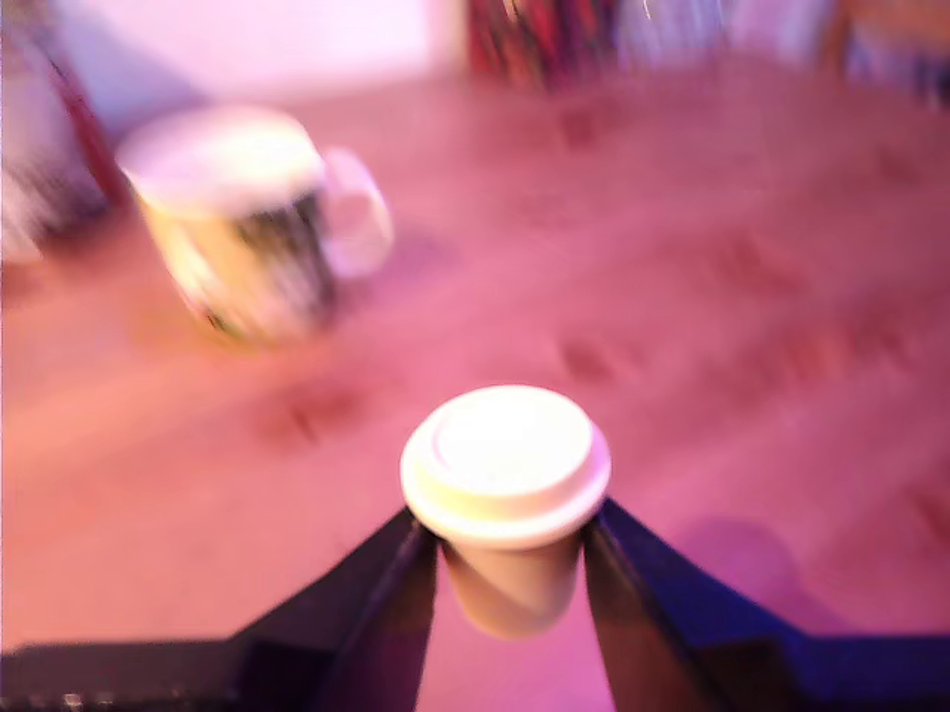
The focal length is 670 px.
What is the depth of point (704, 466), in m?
0.277
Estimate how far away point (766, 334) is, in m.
0.347
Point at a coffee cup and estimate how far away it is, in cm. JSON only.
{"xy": [506, 467], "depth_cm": 10.6}
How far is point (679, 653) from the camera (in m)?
0.074
